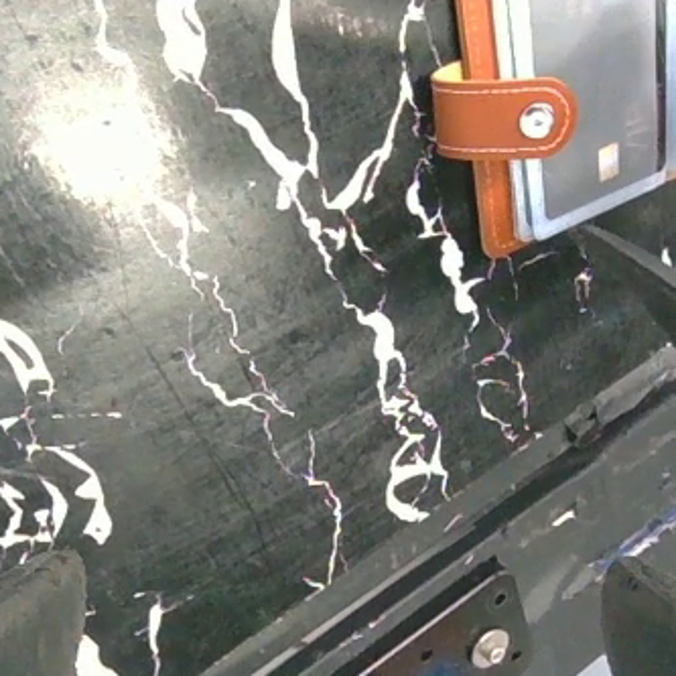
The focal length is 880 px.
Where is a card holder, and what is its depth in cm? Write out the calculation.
Location: (502, 118)
Edge pixels: (435, 116), (575, 116)
Apparent size = 575 − 435 = 140 px
Physical size ≈ 3.9 cm
Distance from the camera = focal length × physical size / apparent size = 880 × 3.9 / 140 = 24.5 cm
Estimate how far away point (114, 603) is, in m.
0.274
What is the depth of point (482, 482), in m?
0.343
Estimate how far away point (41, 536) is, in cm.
25.1
